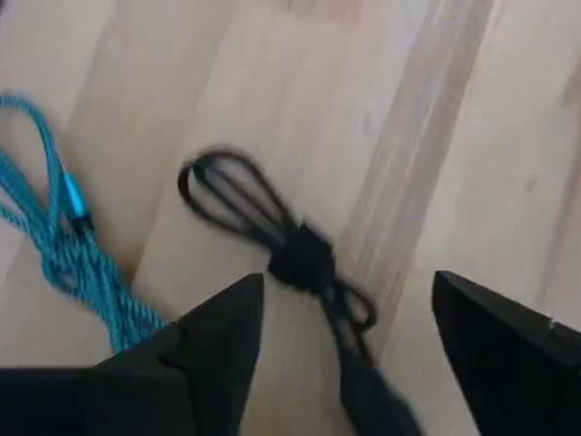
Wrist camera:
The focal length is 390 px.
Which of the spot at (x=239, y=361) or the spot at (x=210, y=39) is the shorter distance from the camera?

the spot at (x=239, y=361)

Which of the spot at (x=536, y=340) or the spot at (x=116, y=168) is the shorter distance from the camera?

the spot at (x=536, y=340)

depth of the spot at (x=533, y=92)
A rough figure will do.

137 mm

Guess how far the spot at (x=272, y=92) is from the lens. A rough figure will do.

147 mm

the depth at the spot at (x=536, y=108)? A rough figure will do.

136 mm

